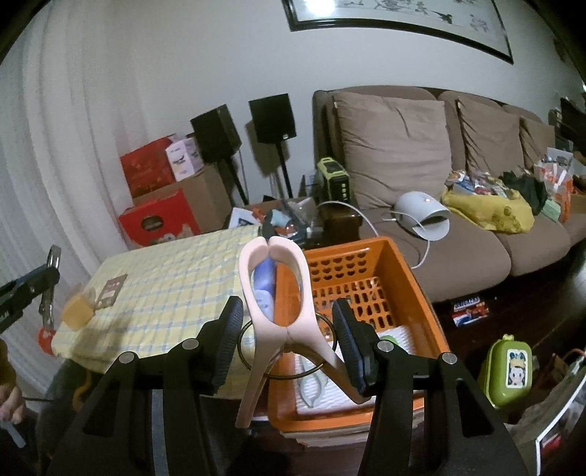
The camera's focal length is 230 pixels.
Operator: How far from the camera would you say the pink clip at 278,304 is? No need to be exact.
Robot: roughly 36 centimeters
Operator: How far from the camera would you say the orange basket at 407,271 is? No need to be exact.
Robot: roughly 34 centimeters
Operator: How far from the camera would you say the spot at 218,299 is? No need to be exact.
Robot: roughly 35 centimeters
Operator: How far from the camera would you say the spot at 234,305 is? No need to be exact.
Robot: roughly 10 centimeters
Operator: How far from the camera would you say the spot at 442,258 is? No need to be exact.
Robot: roughly 55 centimeters
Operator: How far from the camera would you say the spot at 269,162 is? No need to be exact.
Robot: roughly 117 centimeters
